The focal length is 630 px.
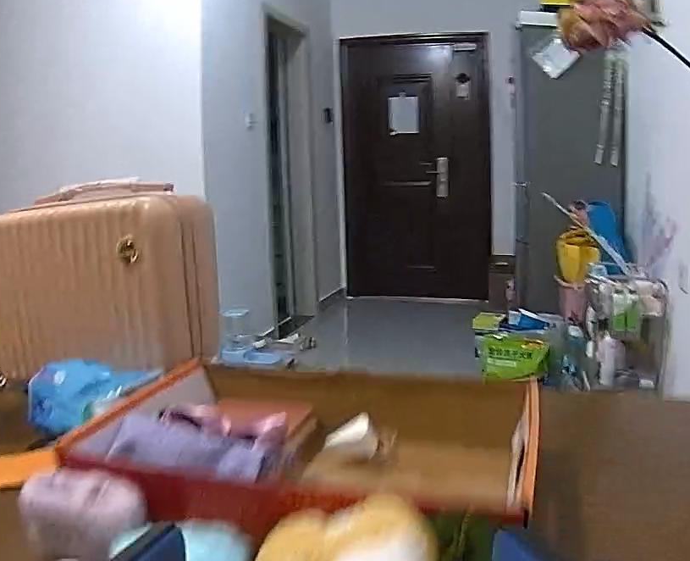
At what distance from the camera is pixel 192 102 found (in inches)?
114.42

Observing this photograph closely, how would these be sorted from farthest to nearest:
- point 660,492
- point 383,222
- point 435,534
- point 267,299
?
point 383,222, point 267,299, point 660,492, point 435,534

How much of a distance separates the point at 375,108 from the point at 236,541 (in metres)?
4.786

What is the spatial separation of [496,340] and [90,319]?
2441mm

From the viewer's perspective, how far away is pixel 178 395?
563 mm

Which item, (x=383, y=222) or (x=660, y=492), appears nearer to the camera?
(x=660, y=492)

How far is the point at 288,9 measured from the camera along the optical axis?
3949mm

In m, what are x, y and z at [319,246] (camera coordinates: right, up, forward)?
(-0.184, 0.252, 4.611)

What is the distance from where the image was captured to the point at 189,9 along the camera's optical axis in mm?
2840

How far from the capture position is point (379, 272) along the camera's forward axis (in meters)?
5.065

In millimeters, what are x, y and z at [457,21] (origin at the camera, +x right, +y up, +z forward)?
(859, 2041, 4582)

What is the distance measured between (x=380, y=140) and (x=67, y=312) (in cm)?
439.6

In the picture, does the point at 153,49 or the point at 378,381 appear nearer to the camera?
the point at 378,381

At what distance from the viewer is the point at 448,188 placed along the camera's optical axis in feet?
15.811

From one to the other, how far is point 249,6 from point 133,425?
11.134 feet

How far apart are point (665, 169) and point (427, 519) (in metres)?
2.108

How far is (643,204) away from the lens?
2421 millimetres

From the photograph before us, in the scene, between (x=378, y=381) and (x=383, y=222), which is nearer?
(x=378, y=381)

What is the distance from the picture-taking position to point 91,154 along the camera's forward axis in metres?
3.079

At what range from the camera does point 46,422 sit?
1.993 feet

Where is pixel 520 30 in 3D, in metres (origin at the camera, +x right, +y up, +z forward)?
(0.855, 1.268, 2.895)

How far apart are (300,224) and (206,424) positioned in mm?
3808

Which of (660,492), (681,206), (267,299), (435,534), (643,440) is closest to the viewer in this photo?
(435,534)
